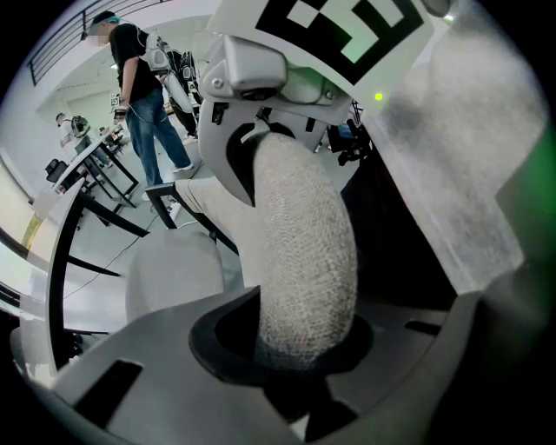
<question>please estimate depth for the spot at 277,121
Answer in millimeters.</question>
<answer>About 88 mm.</answer>
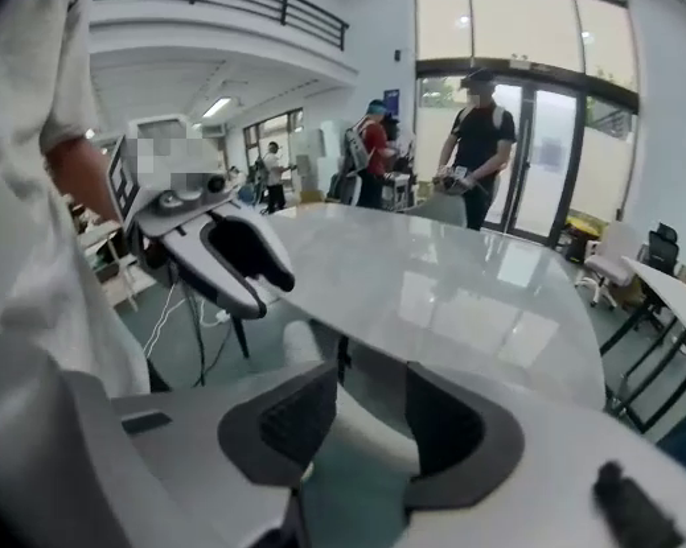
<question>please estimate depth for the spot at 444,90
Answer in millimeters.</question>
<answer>About 2130 mm.</answer>
